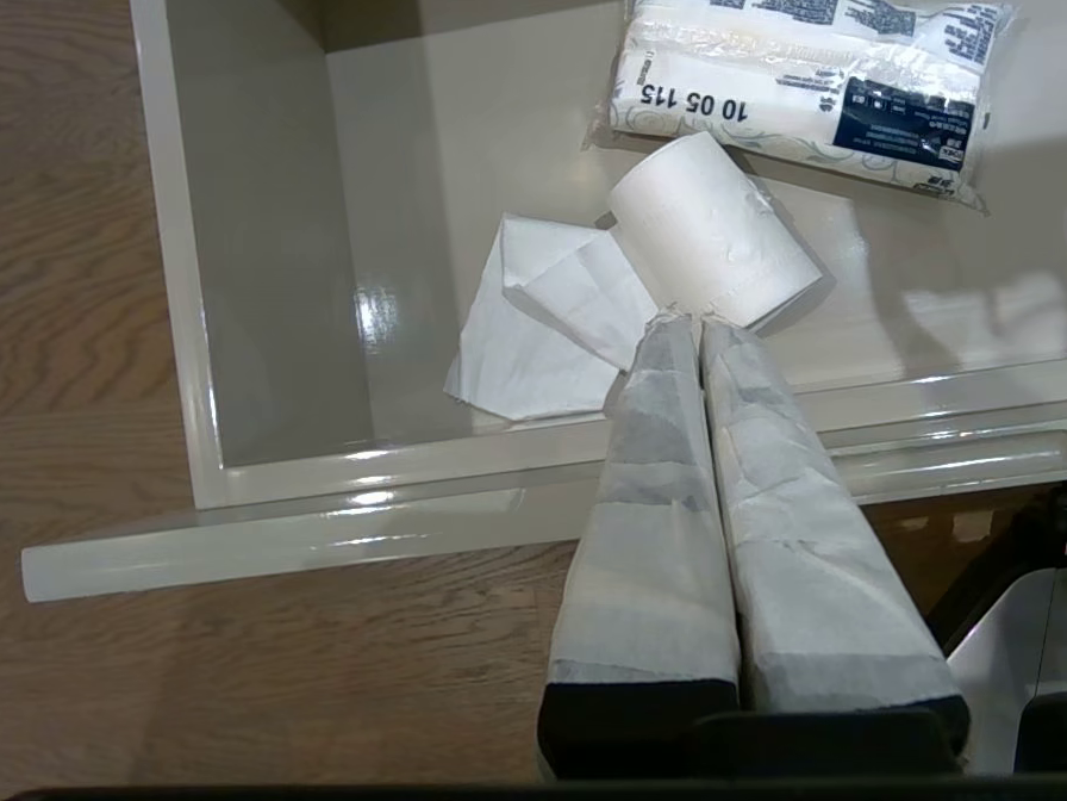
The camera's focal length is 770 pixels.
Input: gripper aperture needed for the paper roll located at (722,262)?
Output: about 101mm
